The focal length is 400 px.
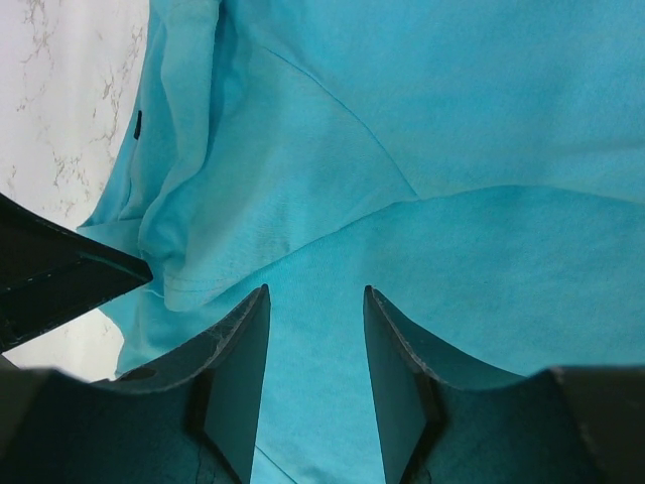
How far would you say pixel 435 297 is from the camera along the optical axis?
0.181 meters

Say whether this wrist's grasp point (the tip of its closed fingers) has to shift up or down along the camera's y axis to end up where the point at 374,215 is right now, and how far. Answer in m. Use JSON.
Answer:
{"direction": "up", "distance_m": 0.034}

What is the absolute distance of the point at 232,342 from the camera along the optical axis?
9.3 centimetres

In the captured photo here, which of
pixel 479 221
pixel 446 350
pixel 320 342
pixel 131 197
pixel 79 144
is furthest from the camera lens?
pixel 79 144

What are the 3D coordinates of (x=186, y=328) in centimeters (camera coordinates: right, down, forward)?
(-8.7, 5.6, 25.7)

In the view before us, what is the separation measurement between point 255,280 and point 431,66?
0.140 metres

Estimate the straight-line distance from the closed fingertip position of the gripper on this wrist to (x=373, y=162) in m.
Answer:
0.070

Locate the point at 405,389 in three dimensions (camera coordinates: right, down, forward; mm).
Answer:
(17, 29, 78)

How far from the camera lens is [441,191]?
0.171 metres

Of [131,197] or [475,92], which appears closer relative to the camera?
[475,92]

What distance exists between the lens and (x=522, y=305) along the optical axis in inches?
6.45

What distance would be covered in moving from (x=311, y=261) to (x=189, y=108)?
0.344ft

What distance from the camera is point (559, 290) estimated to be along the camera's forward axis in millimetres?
157

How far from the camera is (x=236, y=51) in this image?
8.27 inches

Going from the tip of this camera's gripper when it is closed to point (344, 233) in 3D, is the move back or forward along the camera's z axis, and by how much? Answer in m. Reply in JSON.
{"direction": "forward", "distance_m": 0.050}

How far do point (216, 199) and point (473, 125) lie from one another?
0.145 meters

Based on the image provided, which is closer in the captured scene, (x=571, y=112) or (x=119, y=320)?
(x=571, y=112)

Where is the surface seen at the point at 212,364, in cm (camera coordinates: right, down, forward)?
(-2.2, 2.5, 7.9)

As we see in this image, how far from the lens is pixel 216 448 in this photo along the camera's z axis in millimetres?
73

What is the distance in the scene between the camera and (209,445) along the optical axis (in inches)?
2.72

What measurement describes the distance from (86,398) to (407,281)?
16.1 cm

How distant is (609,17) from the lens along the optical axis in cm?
14.0

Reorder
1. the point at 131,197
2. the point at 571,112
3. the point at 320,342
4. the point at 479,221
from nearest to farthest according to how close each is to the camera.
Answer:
the point at 571,112 → the point at 479,221 → the point at 320,342 → the point at 131,197

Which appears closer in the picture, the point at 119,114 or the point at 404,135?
the point at 404,135

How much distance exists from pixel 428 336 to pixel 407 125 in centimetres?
10.6

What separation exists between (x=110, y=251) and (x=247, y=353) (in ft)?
0.494

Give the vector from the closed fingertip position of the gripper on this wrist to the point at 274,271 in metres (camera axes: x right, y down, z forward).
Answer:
(-0.024, -0.005, 0.073)
